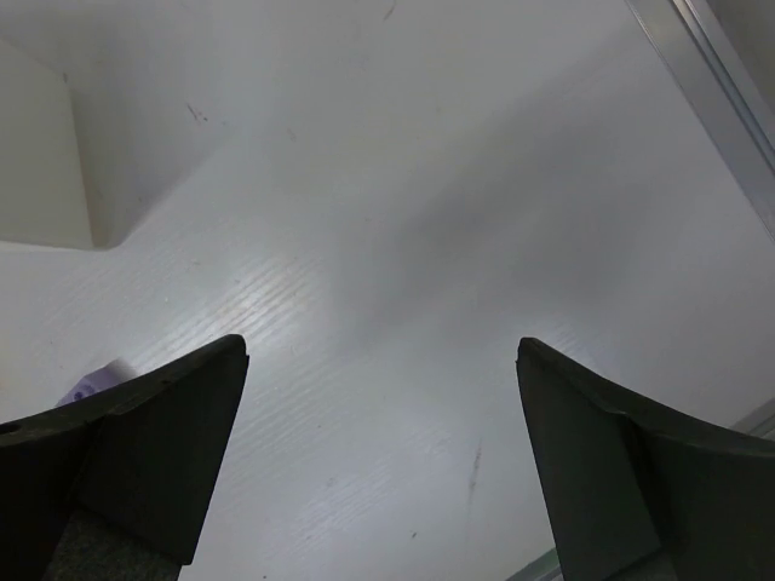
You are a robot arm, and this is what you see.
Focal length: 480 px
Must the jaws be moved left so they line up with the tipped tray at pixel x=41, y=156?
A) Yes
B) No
A
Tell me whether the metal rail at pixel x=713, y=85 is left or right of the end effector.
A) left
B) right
B
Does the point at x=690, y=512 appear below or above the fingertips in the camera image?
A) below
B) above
A
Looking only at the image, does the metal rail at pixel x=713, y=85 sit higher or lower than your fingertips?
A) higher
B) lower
A
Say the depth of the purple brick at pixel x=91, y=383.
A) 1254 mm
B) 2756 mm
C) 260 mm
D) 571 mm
C
